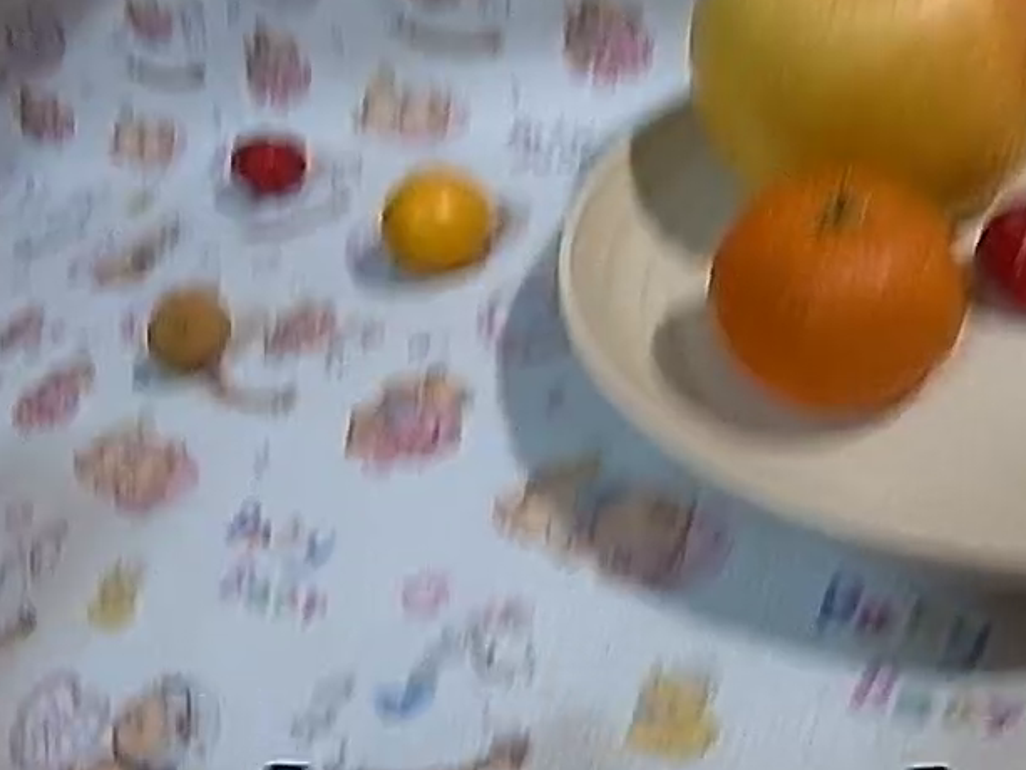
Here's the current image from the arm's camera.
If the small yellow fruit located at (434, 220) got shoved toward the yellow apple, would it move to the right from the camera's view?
Yes.
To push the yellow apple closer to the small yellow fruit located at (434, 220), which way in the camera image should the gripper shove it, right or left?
Left.
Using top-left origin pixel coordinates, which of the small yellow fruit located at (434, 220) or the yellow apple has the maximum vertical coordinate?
The small yellow fruit.
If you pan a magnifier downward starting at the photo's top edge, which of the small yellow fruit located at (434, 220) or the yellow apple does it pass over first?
The yellow apple.
